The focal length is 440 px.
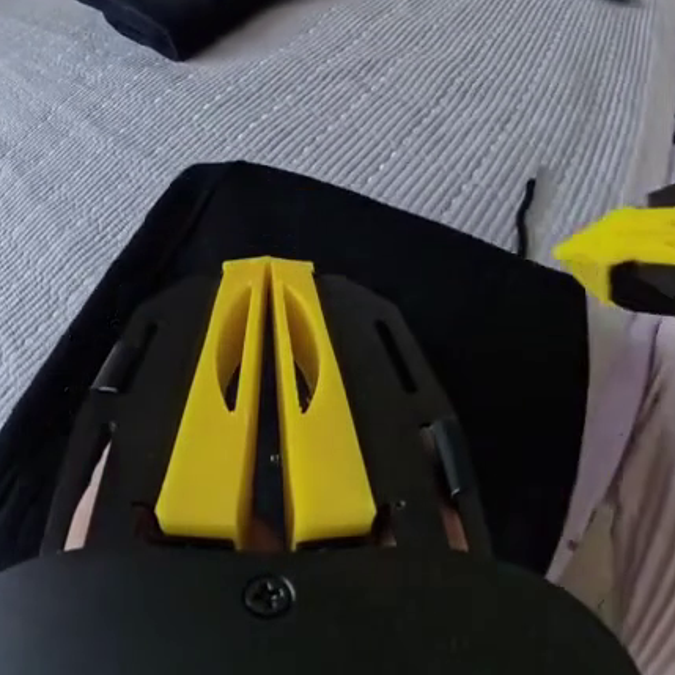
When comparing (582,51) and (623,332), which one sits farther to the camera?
(582,51)

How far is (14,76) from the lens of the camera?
55.8cm

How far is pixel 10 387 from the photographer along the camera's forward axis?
0.338m

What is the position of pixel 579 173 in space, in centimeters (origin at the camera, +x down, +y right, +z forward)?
(-15.3, 25.1, 39.6)

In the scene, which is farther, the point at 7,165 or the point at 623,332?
the point at 7,165

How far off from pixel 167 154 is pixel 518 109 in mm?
401

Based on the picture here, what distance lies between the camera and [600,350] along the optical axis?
328 mm

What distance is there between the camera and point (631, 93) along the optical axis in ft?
1.427

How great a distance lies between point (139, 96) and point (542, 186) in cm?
50.6

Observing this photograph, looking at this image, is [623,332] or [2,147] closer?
[623,332]

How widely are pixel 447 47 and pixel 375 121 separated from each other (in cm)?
17.8

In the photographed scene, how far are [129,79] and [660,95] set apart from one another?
730 mm

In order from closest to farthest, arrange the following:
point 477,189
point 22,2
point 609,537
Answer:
point 609,537 → point 477,189 → point 22,2

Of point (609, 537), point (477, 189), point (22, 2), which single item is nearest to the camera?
point (609, 537)

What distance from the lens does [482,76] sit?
0.456 meters

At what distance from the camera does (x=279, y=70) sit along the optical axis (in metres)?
0.483

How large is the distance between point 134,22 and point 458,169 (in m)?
0.527

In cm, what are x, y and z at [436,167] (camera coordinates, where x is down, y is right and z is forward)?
(-16.1, 10.0, 40.7)

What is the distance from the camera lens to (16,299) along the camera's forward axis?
37.7 centimetres

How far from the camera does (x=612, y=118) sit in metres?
0.422

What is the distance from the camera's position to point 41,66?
55.8 cm

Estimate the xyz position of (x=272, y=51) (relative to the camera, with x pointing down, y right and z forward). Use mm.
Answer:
(-378, -79, 502)

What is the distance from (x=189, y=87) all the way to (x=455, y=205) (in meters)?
0.372
